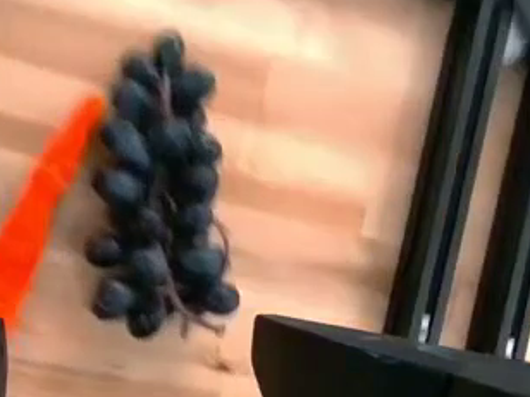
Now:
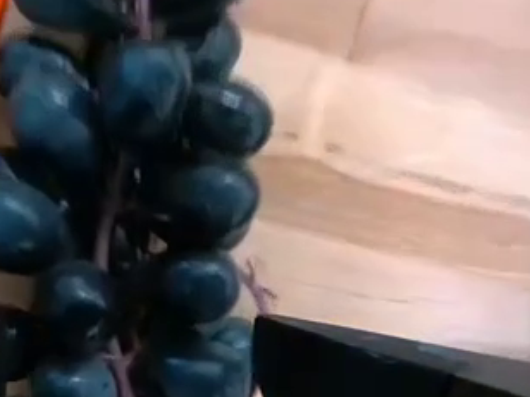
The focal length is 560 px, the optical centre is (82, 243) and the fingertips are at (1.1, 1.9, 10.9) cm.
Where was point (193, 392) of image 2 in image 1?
[196, 264]
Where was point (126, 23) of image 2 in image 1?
[164, 112]
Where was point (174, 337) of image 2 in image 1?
[190, 240]
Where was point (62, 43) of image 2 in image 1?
[133, 120]
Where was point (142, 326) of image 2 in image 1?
[170, 244]
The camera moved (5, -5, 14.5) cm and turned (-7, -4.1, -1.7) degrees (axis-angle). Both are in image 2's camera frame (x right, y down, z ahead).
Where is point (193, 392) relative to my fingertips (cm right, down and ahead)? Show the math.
Match in image 1: (196, 264)
Lens distortion: small
With the camera's turn undone = (196, 264) rotated by (7, 4.1, 1.7) degrees = (239, 199)
Parallax in y = 199 - 392 = -193 px
Pixels from centre = 199 - 243 = -44 px
Depth = (focal length × move down - pixels from centre × move ahead) / parallax = (560 × (-5) - (-44) × 14.5) / (-193) = (-2800 - (-638)) / (-193) = -2162 / (-193) = 11.2 cm
Right of the camera = (x - centre x) × depth / focal length = (193 - 82) × 11.2 / 560 = 2.2 cm
Down from the camera = (y - centre y) × depth / focal length = (392 - 243) × 11.2 / 560 = 3.0 cm
Offset = (right, down, depth) - fingertips = (2.2, 3.0, 11.2) - (1.1, 1.9, 10.9) = (1.1, 1.1, 0.3) cm
Between the fingers? maybe
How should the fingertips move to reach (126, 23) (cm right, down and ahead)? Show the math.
Match in image 1: (164, 112)
Lens distortion: small
With the camera's turn undone = (164, 112) rotated by (7, 4.1, 1.7) degrees = (214, 38)
Parallax in x = 214 - 126 = 88 px
Pixels from centre = 214 - 82 = 132 px
Depth = (focal length × move right - pixels from centre × move ahead) / parallax = (560 × 5 - 132 × 14.5) / 88 = (2800 - 1914) / 88 = 886 / 88 = 10.1 cm
Right of the camera = (x - centre x) × depth / focal length = (126 - 82) × 10.1 / 560 = 0.8 cm
Down from the camera = (y - centre y) × depth / focal length = (23 - 243) × 10.1 / 560 = -4.0 cm
Offset = (right, down, depth) - fingertips = (0.8, -4.0, 10.1) - (1.1, 1.9, 10.9) = (-0.3, -5.9, -0.8) cm
Between the fingers? no
